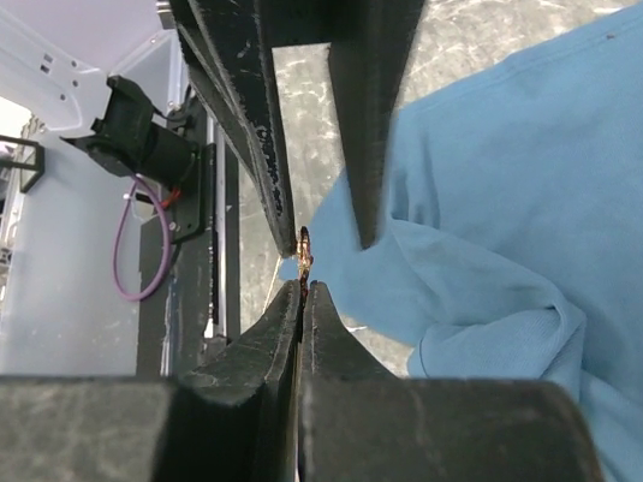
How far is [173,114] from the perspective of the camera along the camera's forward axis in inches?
24.81

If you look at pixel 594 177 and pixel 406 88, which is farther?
pixel 406 88

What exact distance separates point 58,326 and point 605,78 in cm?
70.1

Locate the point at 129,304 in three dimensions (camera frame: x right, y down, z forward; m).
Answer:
(-0.235, 0.078, 0.577)

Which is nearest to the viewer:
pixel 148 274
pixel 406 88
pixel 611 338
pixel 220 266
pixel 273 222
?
pixel 273 222

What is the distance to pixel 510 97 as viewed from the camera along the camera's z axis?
0.365 metres

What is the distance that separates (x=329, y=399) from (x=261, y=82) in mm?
102

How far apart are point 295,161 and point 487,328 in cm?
27.0

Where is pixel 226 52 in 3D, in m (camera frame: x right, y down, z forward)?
(-0.023, -0.046, 0.114)

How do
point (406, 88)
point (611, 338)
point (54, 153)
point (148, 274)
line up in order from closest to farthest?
1. point (611, 338)
2. point (406, 88)
3. point (148, 274)
4. point (54, 153)

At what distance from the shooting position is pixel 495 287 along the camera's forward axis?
306 mm

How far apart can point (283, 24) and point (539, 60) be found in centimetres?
27.7

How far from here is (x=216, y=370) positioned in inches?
3.17

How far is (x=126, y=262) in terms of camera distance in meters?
0.607

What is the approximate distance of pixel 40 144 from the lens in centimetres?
87.7

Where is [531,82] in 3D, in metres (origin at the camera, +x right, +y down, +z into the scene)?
(0.161, -0.122, 0.358)

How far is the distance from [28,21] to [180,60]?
263 millimetres

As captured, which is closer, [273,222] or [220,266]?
[273,222]

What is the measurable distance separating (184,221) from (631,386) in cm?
45.1

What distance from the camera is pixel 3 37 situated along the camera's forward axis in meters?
0.373

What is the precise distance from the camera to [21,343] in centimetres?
71.4

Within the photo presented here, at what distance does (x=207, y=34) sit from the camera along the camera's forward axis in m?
0.111

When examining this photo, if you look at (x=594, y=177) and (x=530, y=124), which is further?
(x=530, y=124)
